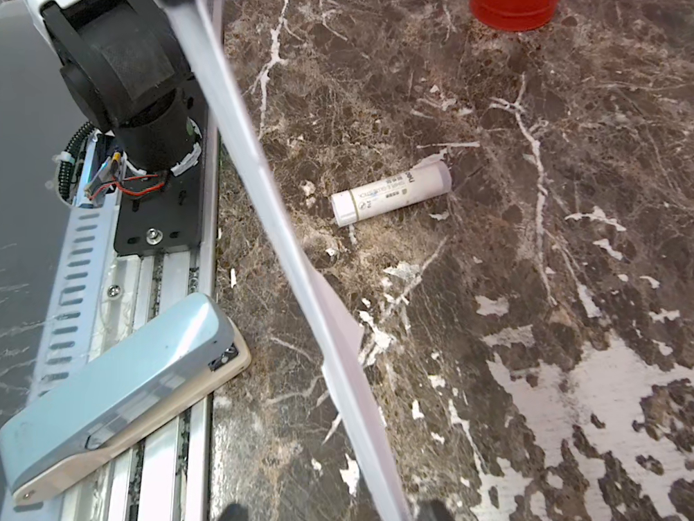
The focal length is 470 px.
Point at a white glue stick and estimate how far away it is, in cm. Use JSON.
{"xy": [425, 181], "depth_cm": 37.3}
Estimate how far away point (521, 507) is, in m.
0.273
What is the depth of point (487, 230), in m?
0.371
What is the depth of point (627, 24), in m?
0.485
